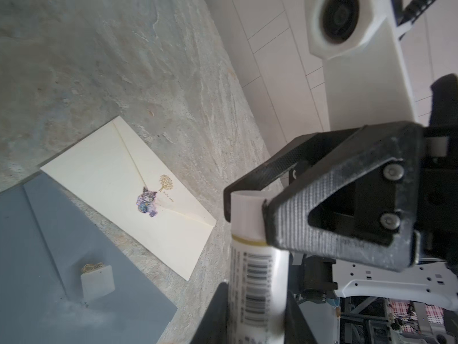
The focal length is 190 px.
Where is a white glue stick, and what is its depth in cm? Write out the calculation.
Position in the image: (259, 263)
Edges: (230, 267), (288, 268)
Size in pixels = √((288 - 230)² + (268 - 267)²) = 58 px
Physical size ≈ 2.4 cm
Depth = focal length × physical size / size in pixels = 190 × 2.4 / 58 = 7.9 cm
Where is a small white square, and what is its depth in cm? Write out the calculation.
Position in the image: (97, 281)
Edges: (93, 270), (102, 296)
Size in pixels = √((102 - 93)² + (296 - 270)²) = 28 px
Physical size ≈ 2.9 cm
Depth = focal length × physical size / size in pixels = 190 × 2.9 / 28 = 19.7 cm
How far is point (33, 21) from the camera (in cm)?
21.2
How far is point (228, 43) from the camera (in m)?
0.596
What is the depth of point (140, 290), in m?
0.242
